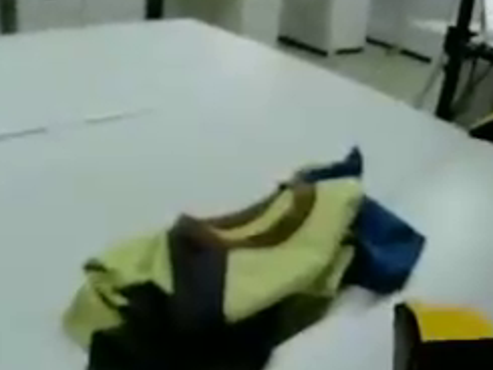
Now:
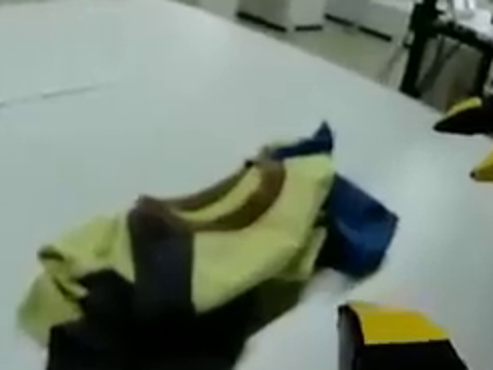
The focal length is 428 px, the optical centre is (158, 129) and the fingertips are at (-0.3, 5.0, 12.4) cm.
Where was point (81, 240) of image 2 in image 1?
[124, 254]
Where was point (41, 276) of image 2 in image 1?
[84, 286]
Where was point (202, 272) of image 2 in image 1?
[234, 286]
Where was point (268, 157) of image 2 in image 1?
[301, 180]
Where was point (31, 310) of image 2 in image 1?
[74, 317]
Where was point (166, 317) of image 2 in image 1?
[199, 327]
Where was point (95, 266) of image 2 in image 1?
[136, 278]
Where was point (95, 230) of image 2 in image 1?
[137, 245]
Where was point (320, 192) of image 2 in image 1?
[349, 212]
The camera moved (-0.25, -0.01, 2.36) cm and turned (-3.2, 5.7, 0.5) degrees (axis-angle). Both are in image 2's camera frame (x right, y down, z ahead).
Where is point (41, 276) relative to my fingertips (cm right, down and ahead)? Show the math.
In image 1: (84, 286)
Lens distortion: large, but it mostly cancels out here
With the camera's turn undone = (84, 286) rotated by (3.2, -5.7, -0.5) degrees = (42, 263)
Parallax in y = 263 - 276 = -13 px
Pixels from centre = 263 - 129 = 134 px
Depth = (focal length × move down - pixels from centre × move ahead) / parallax = (428 × (-0.01) - 134 × 2.36) / (-13) = (-4.28 - 316.24) / (-13) = -320.52 / (-13) = 24.7 cm
Right of the camera ≈ -7.2 cm
Down from the camera ≈ 9.0 cm
From the fingertips = (right, down, depth) - fingertips = (-7.2, 9.0, 24.7) - (-0.3, 5.0, 12.4) = (-6.9, 4.0, 12.3) cm
Between the fingers? no
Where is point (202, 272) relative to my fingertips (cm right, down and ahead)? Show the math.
In image 1: (234, 286)
Lens distortion: too large to triangulate
Depth ≈ 23.9 cm
Right of the camera ≈ 2.6 cm
Down from the camera ≈ 8.3 cm
From the fingertips = (right, down, depth) - fingertips = (2.6, 8.3, 23.9) - (-0.3, 5.0, 12.4) = (2.9, 3.3, 11.5) cm
Between the fingers? no
